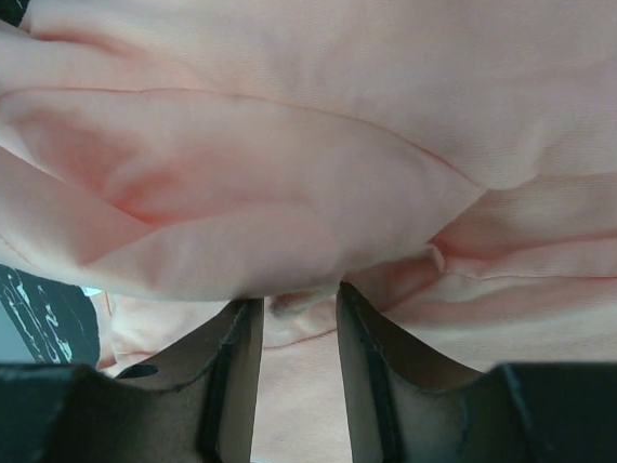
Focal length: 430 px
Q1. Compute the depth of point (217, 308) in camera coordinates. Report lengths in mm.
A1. Somewhere near 203 mm.

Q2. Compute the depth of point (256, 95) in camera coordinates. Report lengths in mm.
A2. Somewhere near 134 mm.

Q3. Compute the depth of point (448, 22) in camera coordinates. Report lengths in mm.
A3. Somewhere near 97 mm.

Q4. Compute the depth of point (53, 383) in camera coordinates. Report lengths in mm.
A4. Somewhere near 33 mm.

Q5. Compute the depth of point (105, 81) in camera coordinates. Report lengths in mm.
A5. Somewhere near 157 mm.

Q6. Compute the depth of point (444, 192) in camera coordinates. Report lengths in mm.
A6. Somewhere near 113 mm.

